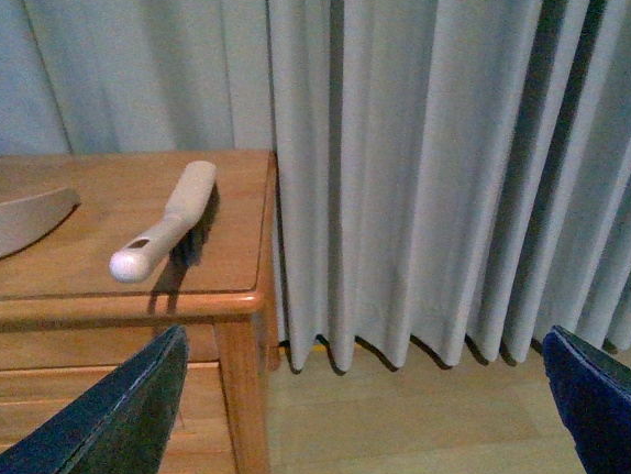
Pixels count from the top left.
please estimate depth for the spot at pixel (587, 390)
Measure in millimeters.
The depth is 83mm.

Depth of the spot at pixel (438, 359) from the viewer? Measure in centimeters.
I'd estimate 103.7cm.

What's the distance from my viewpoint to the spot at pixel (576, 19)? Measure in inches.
I'd say 24.0in.

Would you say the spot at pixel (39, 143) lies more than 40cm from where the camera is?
Yes.

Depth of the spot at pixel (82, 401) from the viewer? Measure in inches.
About 3.0in from the camera.

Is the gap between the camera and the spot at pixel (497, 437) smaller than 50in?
Yes.

